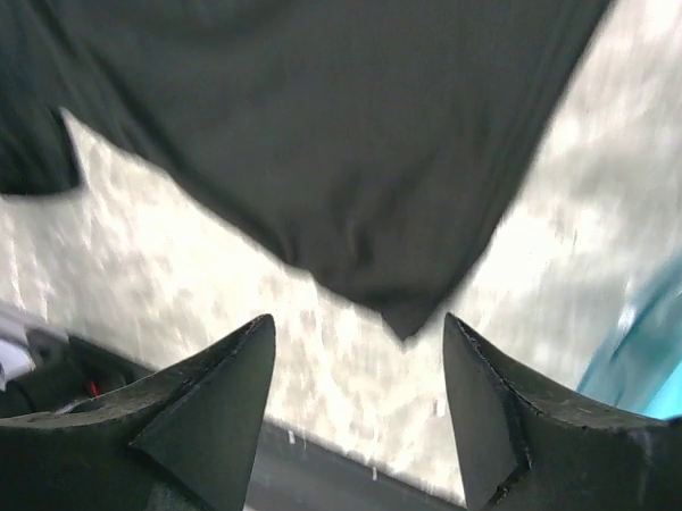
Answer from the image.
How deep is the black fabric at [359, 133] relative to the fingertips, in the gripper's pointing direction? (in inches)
approximately 5.6 in
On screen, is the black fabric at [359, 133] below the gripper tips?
no
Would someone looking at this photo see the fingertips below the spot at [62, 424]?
no
